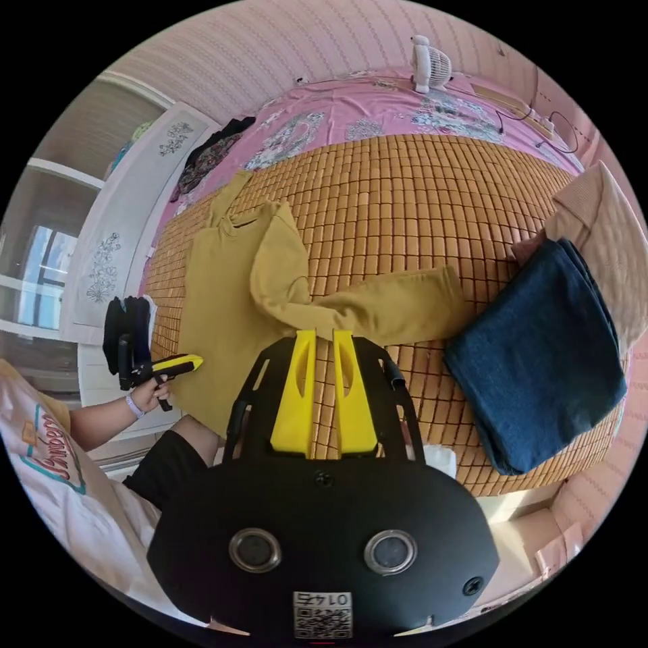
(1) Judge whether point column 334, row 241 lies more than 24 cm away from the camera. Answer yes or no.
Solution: yes
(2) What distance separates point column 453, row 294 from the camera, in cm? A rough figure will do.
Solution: approximately 26 cm
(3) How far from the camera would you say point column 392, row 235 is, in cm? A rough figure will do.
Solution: approximately 32 cm
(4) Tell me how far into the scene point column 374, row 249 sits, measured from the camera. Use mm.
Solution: approximately 330 mm
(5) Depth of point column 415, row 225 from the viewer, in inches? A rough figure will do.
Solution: approximately 12 in
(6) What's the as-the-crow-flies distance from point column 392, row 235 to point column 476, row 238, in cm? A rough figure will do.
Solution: approximately 16 cm
